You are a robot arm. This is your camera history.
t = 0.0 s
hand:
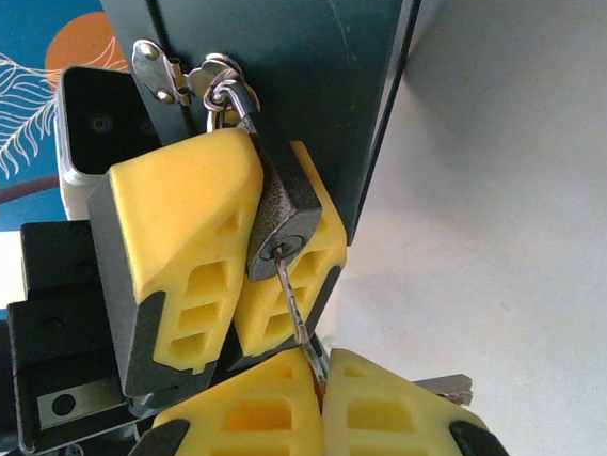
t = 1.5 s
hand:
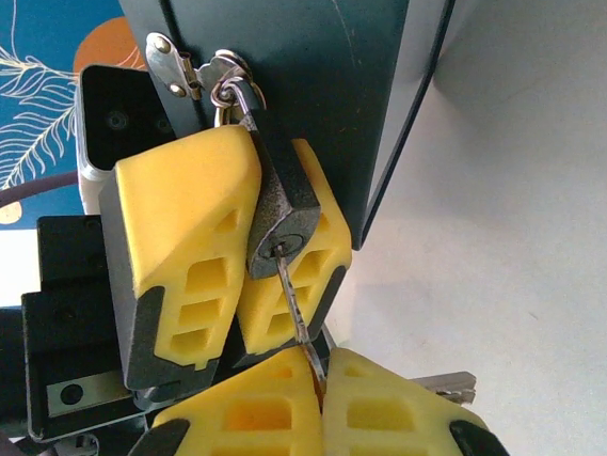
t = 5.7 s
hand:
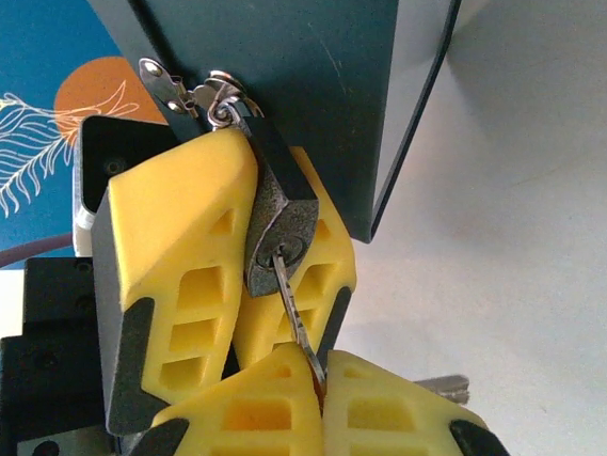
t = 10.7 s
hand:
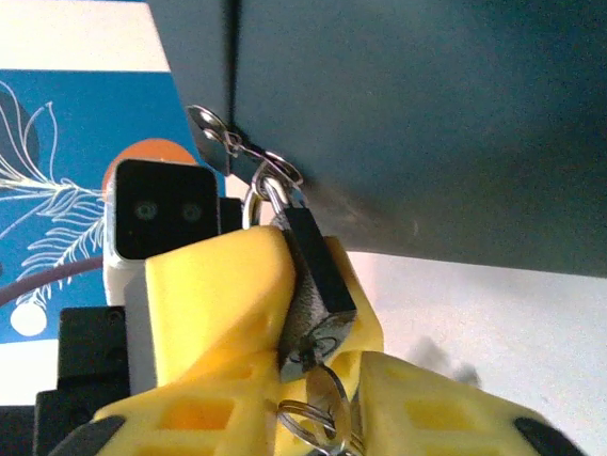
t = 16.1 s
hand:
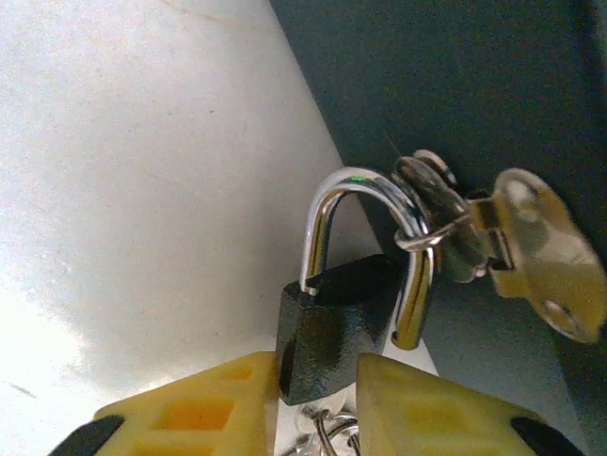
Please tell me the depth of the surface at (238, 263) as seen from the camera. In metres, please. 0.103 metres or so.
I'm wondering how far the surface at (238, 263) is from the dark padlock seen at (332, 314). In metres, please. That's roughly 0.030 metres.
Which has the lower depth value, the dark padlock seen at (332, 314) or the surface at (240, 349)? The dark padlock seen at (332, 314), I think.
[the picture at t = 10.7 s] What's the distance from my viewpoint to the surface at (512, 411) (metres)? Its depth is about 0.066 metres.
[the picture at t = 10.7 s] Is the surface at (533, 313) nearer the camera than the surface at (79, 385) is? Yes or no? no
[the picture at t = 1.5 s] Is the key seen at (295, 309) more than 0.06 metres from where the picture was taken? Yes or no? yes
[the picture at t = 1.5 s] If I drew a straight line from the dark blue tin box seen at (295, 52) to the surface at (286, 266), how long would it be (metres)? I get 0.047 metres.
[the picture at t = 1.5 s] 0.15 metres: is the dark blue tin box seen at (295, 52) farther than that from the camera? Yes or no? no
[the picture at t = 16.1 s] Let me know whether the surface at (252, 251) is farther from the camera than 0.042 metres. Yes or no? yes
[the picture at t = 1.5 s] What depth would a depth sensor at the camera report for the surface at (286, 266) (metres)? 0.098 metres or so.
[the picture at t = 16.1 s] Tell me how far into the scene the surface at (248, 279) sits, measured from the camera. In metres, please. I'd say 0.105 metres.
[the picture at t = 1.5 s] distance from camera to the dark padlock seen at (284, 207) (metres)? 0.083 metres or so.
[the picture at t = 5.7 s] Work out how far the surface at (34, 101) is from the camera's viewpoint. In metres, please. 0.576 metres or so.
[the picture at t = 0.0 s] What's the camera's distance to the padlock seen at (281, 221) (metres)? About 0.087 metres.
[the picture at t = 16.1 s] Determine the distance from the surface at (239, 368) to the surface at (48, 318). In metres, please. I'd say 0.045 metres.
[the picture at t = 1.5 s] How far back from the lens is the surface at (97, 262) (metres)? The camera is 0.139 metres from the surface at (97, 262).
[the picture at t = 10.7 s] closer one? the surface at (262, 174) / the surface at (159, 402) The surface at (159, 402).
